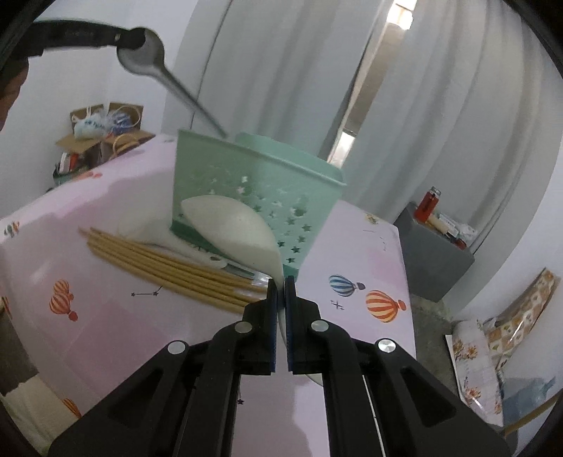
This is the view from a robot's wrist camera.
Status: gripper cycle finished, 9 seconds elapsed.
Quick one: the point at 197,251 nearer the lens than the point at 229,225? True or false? False.
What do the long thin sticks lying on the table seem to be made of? They look like they are made of wood or bamboo.
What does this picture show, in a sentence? It shows a robot gripper's view of a balloon-patterned table with a green speckled box, some wooden sticks and spoon-like utensils, in a room with pale curtains.
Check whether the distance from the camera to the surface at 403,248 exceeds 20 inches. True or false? True.
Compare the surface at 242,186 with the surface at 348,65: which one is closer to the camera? The surface at 242,186.
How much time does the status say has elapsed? The status says 9 seconds have elapsed.
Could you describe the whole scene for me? A pale pinkish table decorated with hot-air balloon pictures holds a green speckled box and a row of thin wooden sticks. Black gripper parts reach in from the bottom, and another dark arm holding a grey spoon-like utensil comes in from the upper left. Pale curtains hang in the background, with a cardboard box of odds and ends off to the left.
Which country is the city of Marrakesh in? Marrakesh is in Morocco.
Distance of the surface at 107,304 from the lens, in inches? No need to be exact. 6 inches.
